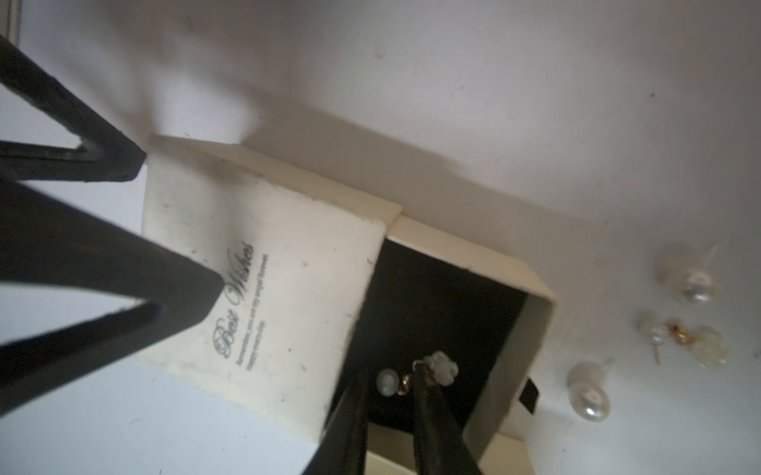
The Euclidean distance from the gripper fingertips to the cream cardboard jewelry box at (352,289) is 4cm.
